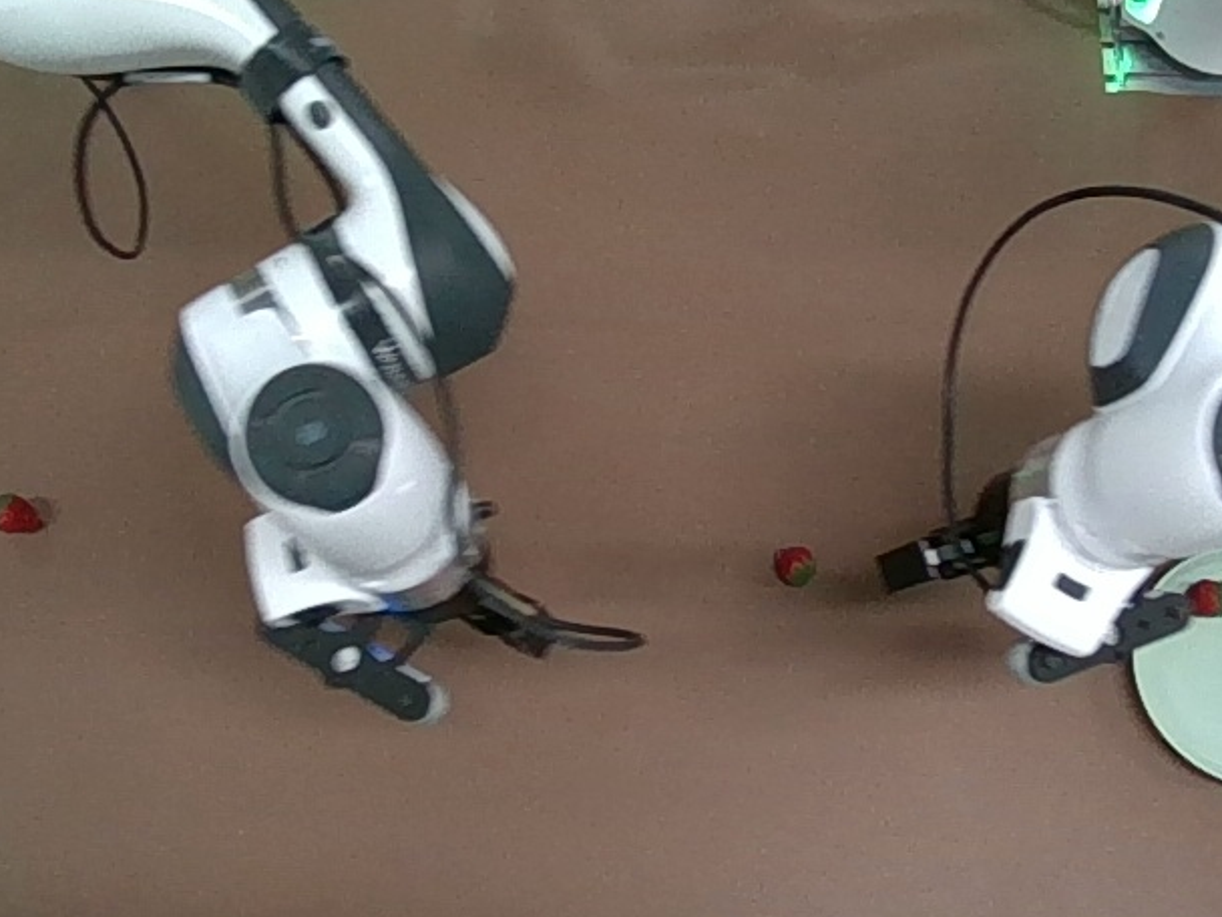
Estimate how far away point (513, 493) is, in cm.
111.8
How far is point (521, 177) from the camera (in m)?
1.219
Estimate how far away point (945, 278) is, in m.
1.181
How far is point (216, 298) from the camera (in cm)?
66.0
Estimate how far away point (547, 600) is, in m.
1.088
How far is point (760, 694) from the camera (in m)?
1.062
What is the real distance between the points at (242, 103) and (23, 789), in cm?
64.9
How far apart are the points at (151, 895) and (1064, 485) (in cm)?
74.5
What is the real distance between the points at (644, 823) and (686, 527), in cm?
24.7
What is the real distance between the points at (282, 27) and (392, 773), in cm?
59.4
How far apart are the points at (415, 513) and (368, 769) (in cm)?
46.2
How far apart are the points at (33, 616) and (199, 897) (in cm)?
27.7
